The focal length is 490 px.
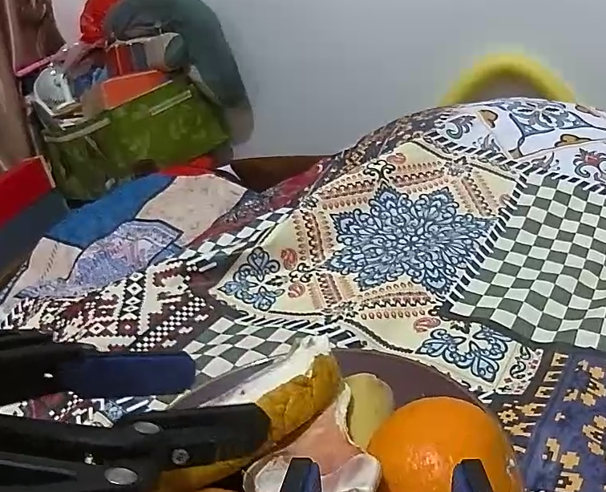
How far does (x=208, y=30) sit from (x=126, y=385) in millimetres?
1561

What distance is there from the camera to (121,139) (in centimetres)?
146.1

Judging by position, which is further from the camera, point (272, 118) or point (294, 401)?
point (272, 118)

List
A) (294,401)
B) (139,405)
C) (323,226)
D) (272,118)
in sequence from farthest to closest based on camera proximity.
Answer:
(272,118) → (323,226) → (139,405) → (294,401)

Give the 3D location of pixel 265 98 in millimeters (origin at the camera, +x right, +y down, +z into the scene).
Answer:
(-138, -513, 1663)

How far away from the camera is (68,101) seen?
1653mm

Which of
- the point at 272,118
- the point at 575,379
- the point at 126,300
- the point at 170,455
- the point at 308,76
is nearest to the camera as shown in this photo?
the point at 170,455

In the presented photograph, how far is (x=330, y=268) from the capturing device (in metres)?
0.384

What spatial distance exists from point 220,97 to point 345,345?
1505 millimetres

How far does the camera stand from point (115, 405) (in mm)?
281

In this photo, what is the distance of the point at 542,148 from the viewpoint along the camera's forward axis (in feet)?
1.430

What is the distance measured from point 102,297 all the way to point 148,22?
4.777ft

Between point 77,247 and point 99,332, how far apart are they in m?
0.682

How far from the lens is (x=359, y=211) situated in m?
0.425

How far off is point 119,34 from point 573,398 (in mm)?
1814

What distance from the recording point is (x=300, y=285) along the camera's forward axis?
37.3cm

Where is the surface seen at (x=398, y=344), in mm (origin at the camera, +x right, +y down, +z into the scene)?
(59, 61, 300)

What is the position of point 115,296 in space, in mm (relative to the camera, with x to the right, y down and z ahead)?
(-148, 33, 371)

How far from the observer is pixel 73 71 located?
1.677 m

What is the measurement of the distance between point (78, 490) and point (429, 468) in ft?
0.333

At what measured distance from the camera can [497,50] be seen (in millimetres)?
1188

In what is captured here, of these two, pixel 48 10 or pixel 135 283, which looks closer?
pixel 135 283

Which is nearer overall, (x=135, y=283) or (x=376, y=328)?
(x=376, y=328)
